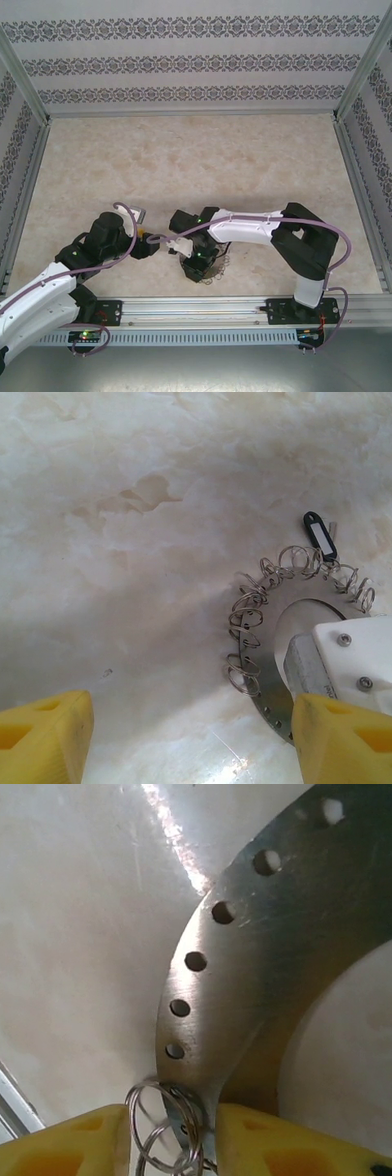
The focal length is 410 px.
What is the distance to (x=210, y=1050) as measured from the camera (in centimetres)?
9.0

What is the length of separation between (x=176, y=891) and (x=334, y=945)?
3.0 centimetres

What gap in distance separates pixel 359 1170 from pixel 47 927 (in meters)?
0.077

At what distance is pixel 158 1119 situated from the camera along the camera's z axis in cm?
11.0

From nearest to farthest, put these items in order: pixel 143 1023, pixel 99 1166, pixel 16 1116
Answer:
pixel 99 1166, pixel 143 1023, pixel 16 1116

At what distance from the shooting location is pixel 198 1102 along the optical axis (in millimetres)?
98

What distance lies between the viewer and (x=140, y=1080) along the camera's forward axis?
0.104m

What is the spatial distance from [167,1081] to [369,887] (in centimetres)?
6.2

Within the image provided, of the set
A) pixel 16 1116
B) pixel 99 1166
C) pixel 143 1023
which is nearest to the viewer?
pixel 99 1166

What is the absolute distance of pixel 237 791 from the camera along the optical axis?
66 mm

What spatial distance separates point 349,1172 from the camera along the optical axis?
0.065m

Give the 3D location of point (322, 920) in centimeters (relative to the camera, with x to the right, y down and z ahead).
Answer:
(2.2, -1.0, 7.1)

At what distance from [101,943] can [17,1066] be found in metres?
0.054

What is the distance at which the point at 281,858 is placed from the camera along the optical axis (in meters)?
0.069

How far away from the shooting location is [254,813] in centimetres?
6.7

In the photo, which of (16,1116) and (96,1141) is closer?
(96,1141)

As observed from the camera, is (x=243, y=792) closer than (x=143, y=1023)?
Yes

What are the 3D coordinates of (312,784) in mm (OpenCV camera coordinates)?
(18, -30, 63)

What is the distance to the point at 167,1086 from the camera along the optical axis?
0.326 ft

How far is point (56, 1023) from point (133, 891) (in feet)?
0.145

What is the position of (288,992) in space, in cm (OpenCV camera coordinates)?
(1.8, 0.2, 7.9)

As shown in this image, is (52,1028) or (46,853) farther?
(52,1028)
